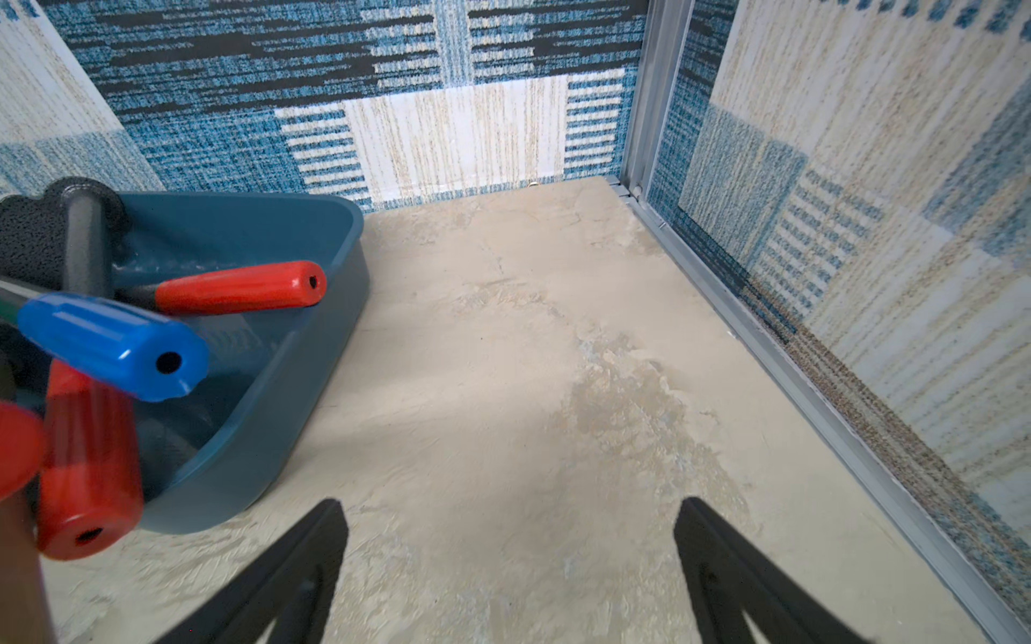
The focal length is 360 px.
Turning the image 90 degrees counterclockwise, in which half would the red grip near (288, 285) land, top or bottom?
bottom
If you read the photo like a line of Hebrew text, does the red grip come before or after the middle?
after
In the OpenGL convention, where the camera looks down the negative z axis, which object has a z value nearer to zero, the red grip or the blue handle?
the blue handle
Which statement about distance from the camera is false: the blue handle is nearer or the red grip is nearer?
the red grip is nearer
